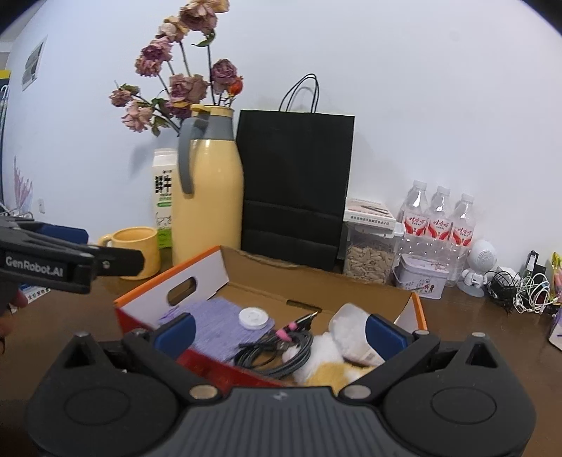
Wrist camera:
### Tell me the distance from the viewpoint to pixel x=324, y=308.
Around 406 mm.

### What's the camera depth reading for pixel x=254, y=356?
Around 276 mm.

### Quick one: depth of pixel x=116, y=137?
Around 732 mm.

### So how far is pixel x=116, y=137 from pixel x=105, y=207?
Around 275 mm.

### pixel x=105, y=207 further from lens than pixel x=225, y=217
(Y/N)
Y.

